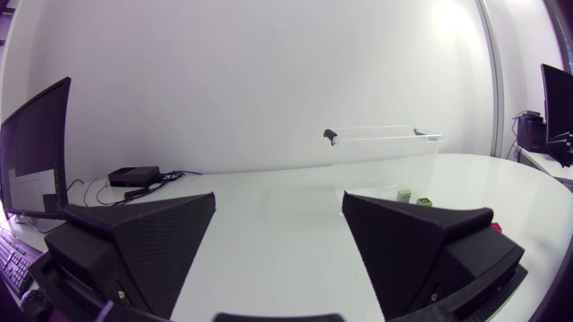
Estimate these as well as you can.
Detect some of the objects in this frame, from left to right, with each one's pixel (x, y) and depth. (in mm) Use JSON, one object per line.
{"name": "black power adapter box", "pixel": [143, 176], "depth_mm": 665}
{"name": "clear plastic bin", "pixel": [377, 162], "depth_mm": 389}
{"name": "green block", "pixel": [403, 195], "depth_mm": 411}

